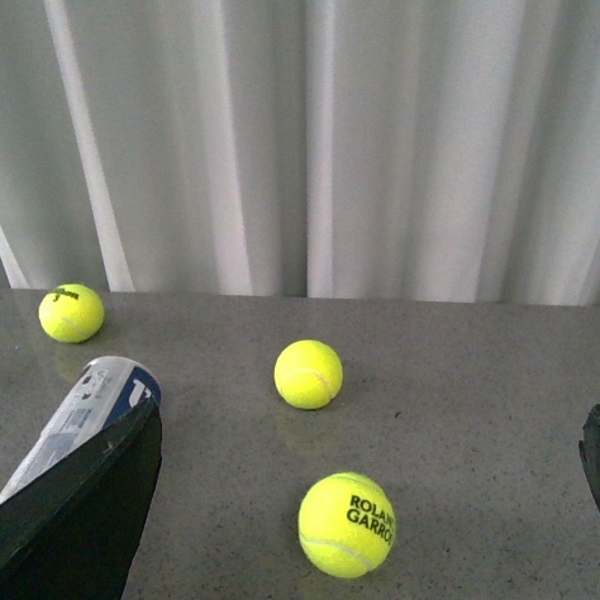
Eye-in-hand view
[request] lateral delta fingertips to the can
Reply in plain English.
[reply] The lateral offset of the can from the gripper fingertips is 187 millimetres to the left.
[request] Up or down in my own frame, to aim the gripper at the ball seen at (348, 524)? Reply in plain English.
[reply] For pointing at the ball seen at (348, 524), the required vertical shift in the gripper frame is down.
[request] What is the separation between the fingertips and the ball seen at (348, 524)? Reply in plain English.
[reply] Distance from the fingertips to the ball seen at (348, 524): 258 millimetres.
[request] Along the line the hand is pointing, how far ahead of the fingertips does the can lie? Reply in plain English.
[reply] Ignoring sideways offset, the can is ahead of the fingertips along the gripper's pointing direction by 258 millimetres.
